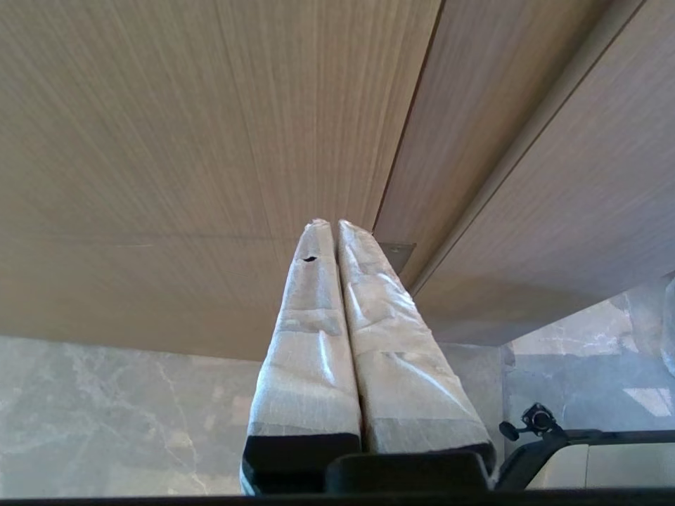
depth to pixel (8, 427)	63.2cm.
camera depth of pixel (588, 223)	32.1cm.
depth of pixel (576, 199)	29.4cm.
